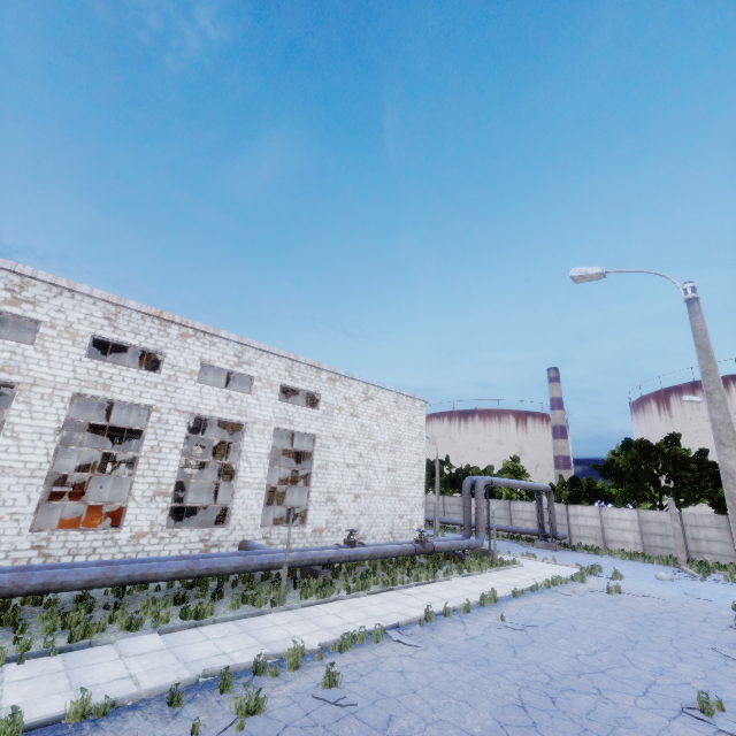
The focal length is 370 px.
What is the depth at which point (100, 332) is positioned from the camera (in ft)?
51.5

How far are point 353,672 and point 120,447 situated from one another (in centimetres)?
3092

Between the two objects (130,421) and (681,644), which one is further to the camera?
(130,421)

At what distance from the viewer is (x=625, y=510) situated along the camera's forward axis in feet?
107

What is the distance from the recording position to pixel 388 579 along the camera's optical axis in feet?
54.0

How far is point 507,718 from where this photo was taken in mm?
7043

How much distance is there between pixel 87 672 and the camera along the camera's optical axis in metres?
7.71

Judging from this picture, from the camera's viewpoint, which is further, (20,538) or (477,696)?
(20,538)

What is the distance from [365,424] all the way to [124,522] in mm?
14205

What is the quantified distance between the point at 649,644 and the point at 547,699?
20.1 ft

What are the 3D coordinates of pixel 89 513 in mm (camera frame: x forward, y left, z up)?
(16672, 12634, -6591)

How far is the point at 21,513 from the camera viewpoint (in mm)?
13047

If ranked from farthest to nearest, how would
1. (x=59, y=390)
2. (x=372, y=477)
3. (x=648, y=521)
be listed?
1. (x=648, y=521)
2. (x=372, y=477)
3. (x=59, y=390)

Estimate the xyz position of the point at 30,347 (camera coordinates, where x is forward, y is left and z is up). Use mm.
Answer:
(14055, 12891, 769)

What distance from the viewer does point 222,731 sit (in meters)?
6.12

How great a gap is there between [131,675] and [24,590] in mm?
4606

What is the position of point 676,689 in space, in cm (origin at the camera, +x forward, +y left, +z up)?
(859, -720, -750)

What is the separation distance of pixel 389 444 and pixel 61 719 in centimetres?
2125

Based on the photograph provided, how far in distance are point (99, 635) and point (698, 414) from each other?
104285mm

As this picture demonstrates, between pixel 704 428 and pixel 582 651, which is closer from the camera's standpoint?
pixel 582 651

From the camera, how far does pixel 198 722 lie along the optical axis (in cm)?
612

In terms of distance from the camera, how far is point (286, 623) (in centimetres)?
1107

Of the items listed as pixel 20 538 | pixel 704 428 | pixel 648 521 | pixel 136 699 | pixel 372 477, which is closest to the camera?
pixel 136 699
